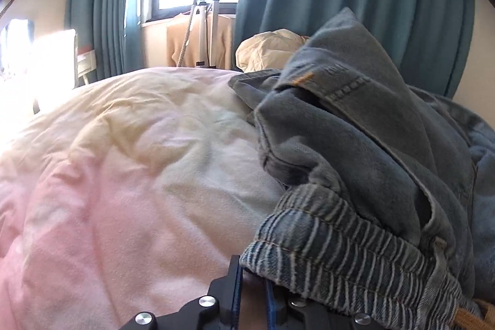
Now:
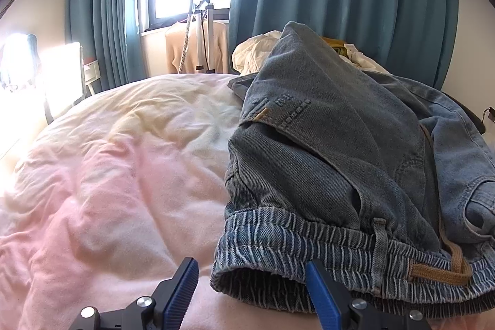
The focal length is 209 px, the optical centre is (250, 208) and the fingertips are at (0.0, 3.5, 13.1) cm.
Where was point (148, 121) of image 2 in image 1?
[117, 130]
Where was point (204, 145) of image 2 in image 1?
[187, 177]
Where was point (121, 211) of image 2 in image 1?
[62, 288]
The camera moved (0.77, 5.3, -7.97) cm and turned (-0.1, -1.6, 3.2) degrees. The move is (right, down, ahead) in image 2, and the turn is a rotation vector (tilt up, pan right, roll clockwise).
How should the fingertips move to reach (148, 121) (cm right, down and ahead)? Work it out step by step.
In image 1: (117, 130)
Lens distortion: too large to triangulate
Estimated depth ≈ 26.7 cm
Right of the camera ≈ -15.2 cm
Down from the camera ≈ -13.0 cm
From the fingertips = (right, down, depth) − fingertips = (-15.2, -13.0, 26.7) − (0.0, 3.5, 13.1) = (-15.2, -16.5, 13.6) cm
Would the fingertips close on that exact spot? no
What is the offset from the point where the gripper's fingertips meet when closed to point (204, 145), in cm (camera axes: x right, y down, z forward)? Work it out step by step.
In image 1: (187, 177)
Lens distortion: small
With the camera's turn undone = (187, 177) rotated by (0.1, 1.6, -3.2) degrees = (192, 180)
Shift in y = 180 − 145 = 35 px
Pixels from centre = 180 − 208 = -28 px
Depth = (focal length × move down − pixels from centre × move ahead) / shift = (209 × 5.3 − (-28) × (-7.97)) / 35 = (1107.7 − 223.16) / 35 = 884.54 / 35 = 25.3 cm
Right of the camera ≈ -5.7 cm
Down from the camera ≈ -8.0 cm
From the fingertips = (right, down, depth) − fingertips = (-5.7, -8.0, 25.3) − (0.0, 3.5, 13.1) = (-5.7, -11.5, 12.2) cm
Would the fingertips close on that exact spot? no
